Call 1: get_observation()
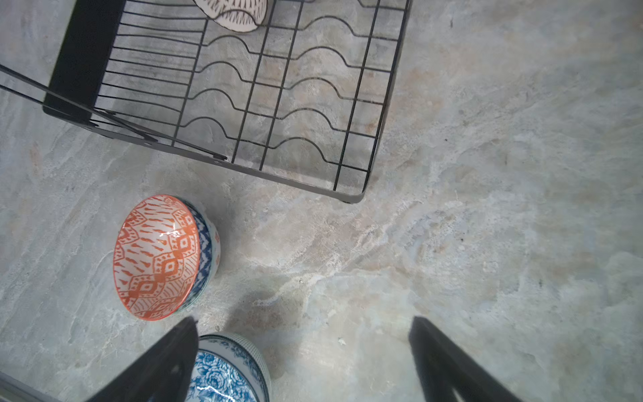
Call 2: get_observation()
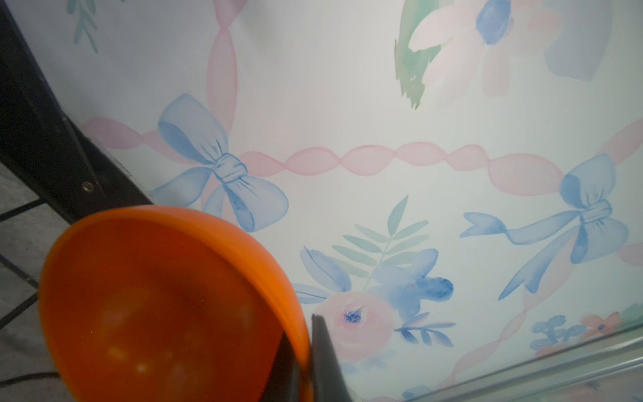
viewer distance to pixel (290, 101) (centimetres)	20.2
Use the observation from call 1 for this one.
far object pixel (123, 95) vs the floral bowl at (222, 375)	pixel (123, 95)
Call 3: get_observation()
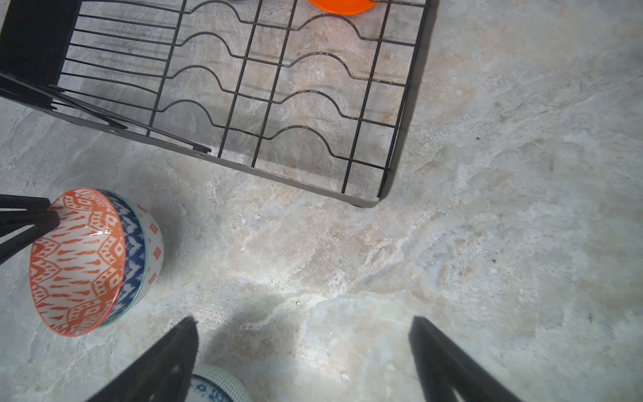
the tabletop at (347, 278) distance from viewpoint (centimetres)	22.4
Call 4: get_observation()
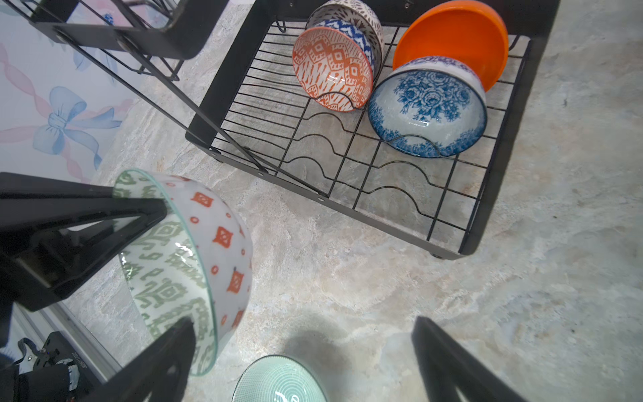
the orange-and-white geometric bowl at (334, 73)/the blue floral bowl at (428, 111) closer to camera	blue floral bowl
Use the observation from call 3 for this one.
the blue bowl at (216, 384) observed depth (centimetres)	17.9
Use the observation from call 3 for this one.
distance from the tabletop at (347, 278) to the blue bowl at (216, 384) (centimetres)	13.6
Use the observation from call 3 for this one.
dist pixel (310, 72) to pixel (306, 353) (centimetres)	27.0
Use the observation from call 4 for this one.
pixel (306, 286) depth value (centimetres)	31.1
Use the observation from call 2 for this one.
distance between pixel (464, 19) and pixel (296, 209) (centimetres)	21.0
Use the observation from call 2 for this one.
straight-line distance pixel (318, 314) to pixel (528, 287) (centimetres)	28.8
